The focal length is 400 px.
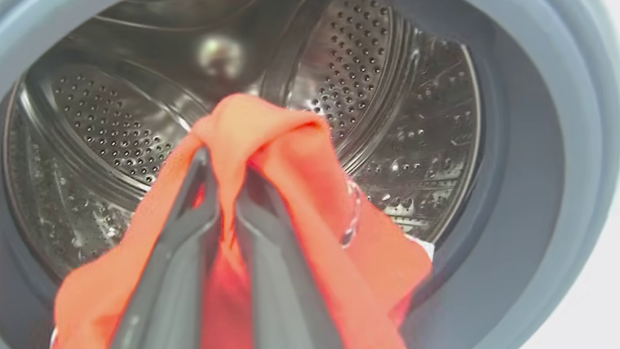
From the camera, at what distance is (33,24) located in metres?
0.124

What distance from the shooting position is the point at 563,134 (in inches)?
7.96

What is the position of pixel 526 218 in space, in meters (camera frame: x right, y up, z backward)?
(0.122, -0.025, -0.258)

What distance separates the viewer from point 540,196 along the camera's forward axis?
24.4 centimetres

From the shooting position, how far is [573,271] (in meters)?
0.249

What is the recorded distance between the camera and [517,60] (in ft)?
0.670

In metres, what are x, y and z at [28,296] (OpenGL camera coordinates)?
(-0.163, -0.073, -0.217)

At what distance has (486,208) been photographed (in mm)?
284

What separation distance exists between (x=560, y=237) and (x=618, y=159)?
0.159 feet

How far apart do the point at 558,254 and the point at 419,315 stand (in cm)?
11.3

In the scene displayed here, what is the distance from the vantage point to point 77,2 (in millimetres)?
123

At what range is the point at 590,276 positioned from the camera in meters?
0.263

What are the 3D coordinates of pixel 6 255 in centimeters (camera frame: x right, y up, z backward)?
(-16.6, -4.6, -19.9)

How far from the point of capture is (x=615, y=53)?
18.5cm

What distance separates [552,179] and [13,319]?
11.54 inches
